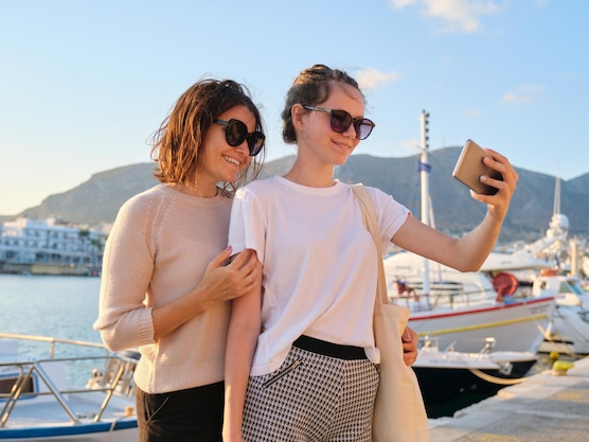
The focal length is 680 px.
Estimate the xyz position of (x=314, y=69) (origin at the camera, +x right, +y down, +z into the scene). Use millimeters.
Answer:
(62, -482, 2169)

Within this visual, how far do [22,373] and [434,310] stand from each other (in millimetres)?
12881

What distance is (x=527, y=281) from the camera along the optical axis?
31.7 metres

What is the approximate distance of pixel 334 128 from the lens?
209cm

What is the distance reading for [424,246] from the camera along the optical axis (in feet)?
7.24

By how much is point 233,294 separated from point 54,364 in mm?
7999

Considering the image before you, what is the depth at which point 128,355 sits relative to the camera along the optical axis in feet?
40.5

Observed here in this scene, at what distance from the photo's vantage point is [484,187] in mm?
2028

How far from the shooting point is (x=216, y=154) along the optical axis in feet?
7.17

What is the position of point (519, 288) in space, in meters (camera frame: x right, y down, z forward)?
(8.84, 2.66, 26.70)

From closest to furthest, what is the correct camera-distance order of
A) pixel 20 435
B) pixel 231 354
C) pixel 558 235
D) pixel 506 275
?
pixel 231 354 < pixel 20 435 < pixel 506 275 < pixel 558 235

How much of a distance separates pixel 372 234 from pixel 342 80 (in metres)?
0.49

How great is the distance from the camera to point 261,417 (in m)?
1.91

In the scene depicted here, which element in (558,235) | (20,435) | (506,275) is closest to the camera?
(20,435)

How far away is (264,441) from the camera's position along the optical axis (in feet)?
6.21

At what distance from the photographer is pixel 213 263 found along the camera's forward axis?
1949 mm

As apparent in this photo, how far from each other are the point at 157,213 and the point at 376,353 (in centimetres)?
79

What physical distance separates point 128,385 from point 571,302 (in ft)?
75.6

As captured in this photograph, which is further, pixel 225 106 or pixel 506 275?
pixel 506 275

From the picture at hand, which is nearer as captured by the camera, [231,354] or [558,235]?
[231,354]

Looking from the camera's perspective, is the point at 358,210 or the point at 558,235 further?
the point at 558,235

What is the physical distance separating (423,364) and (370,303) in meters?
12.2

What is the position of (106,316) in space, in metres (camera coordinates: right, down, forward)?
(-0.56, 0.28, 2.02)
